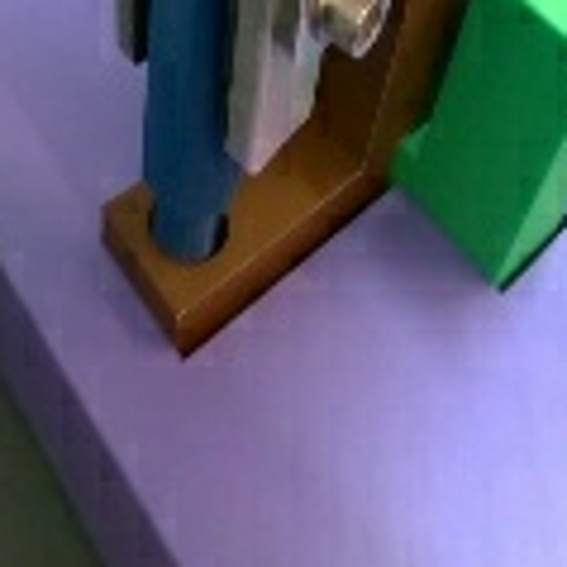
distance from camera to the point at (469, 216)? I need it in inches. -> 7.7 in or so.
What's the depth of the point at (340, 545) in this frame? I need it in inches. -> That's 6.2 in.
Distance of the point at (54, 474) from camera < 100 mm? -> No.
